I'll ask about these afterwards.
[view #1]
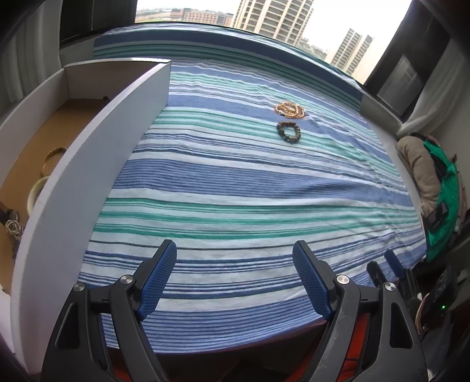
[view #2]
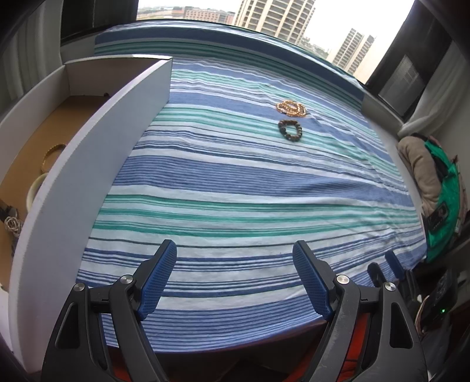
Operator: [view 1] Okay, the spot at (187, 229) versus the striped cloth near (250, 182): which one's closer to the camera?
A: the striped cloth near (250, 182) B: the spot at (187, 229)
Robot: B
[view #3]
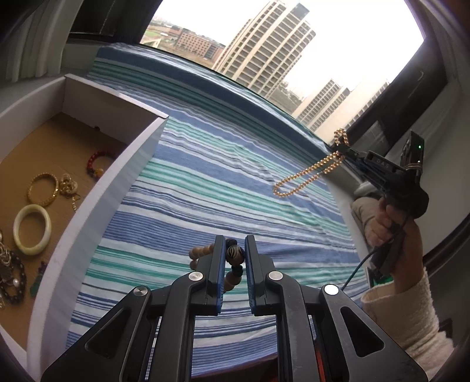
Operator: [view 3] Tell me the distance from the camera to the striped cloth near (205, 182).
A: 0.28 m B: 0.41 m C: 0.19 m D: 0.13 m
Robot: B
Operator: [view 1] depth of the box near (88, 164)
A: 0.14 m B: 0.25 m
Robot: A
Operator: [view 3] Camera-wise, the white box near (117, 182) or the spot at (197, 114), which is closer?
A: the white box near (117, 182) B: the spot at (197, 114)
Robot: A
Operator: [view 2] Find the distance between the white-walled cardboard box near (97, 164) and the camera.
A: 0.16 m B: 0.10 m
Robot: A
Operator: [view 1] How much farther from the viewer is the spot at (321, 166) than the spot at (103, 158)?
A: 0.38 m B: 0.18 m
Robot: B
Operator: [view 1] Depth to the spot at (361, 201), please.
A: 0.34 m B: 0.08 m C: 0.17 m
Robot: A
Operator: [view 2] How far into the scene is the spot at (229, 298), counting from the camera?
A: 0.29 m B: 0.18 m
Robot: B
